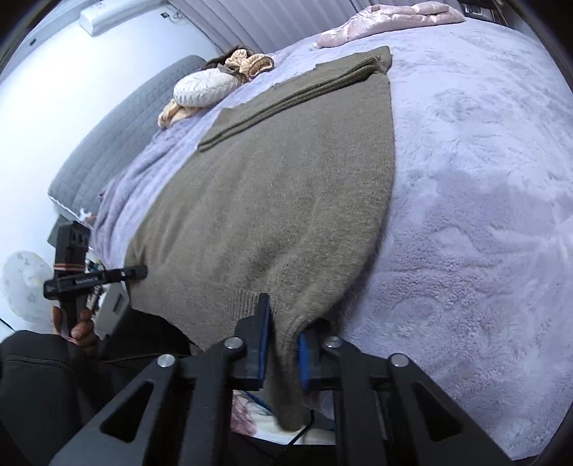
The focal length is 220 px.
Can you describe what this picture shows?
A wide-angle view shows a brownish knit garment spread over a pale lavender-grey bed, with a black gripper at the bottom, another gripper device at the left and a few soft items farther back.

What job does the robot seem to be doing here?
It seems to be handling or folding a piece of clothing on a bed.

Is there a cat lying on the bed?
No, there is no cat on the bed.

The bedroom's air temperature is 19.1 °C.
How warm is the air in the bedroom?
The air in the bedroom is 19.1 °C.

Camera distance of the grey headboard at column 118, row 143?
0.973 metres from the camera.

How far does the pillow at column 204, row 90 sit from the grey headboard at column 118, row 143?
approx 0.690 metres

